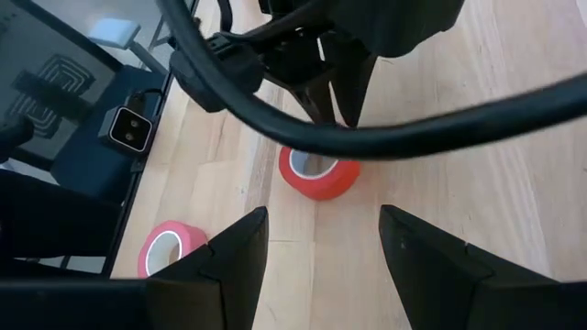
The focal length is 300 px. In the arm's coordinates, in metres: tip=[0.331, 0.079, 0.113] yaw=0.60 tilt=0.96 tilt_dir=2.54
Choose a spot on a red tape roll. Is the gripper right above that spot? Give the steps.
Red tape roll: pixel (325, 186)
Going straight down, the gripper lands at: (387, 269)
Gap right in the picture: about -0.033 m
Gap up in the picture: about 0.058 m
Picture right, in the arm's axes = (cos(yaw), sin(yaw)) = (cos(0.60), sin(0.60)) = (0.825, 0.565)
Picture up, in the arm's axes = (-sin(yaw), cos(yaw)) = (-0.565, 0.825)
Move = gap right * picture right + gap up * picture up = -0.033 * (0.825, 0.565) + 0.058 * (-0.565, 0.825) = (-0.060, 0.029) m
New position = tip + move = (0.331, 0.079) + (-0.060, 0.029) = (0.271, 0.108) m
Distance to move = sqrt((-0.060)^2 + 0.029^2) = 0.067 m
Lined up (within 0.02 m)? 0.067 >= 0.02, so no
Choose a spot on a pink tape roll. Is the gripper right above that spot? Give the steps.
Pink tape roll: pixel (174, 234)
Going straight down, the gripper lands at: (387, 269)
Gap right in the picture: about -0.173 m
Gap up in the picture: about 0.039 m
Picture right, in the arm's axes = (cos(yaw), sin(yaw)) = (cos(0.60), sin(0.60)) = (0.825, 0.565)
Picture up, in the arm's axes = (-sin(yaw), cos(yaw)) = (-0.565, 0.825)
Move = gap right * picture right + gap up * picture up = -0.173 * (0.825, 0.565) + 0.039 * (-0.565, 0.825) = (-0.165, -0.066) m
New position = tip + move = (0.331, 0.079) + (-0.165, -0.066) = (0.166, 0.013) m
Distance to move = sqrt((-0.165)^2 + (-0.066)^2) = 0.178 m
Lined up (within 0.02 m)? 0.178 >= 0.02, so no
